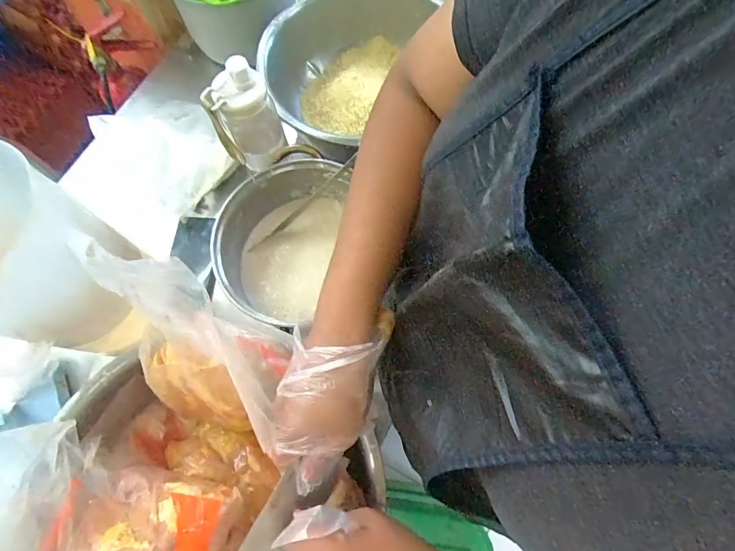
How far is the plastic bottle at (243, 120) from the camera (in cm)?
54.9
